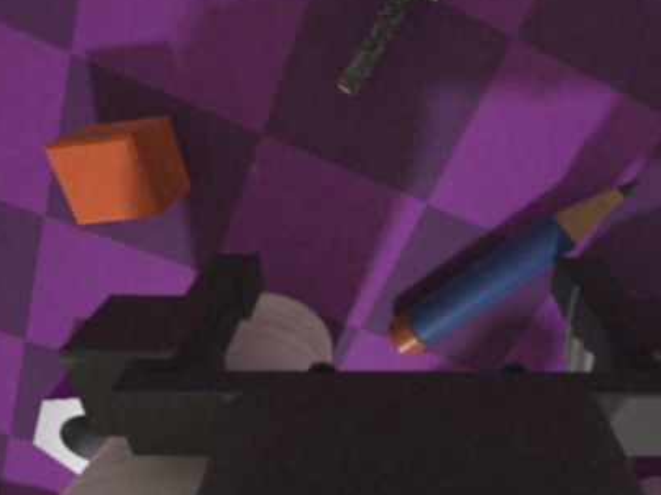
The block at pixel (120,169) is how far from the camera? Answer in a sentence. It's 12.0cm away.
Between the marker at pixel (501,271) and point (46,320), what's closest to the camera? Tell me briefly. Should be the marker at pixel (501,271).
Which object, point (522,36) or point (30,428), has more distance to the camera? Answer in a sentence. Point (30,428) is further.
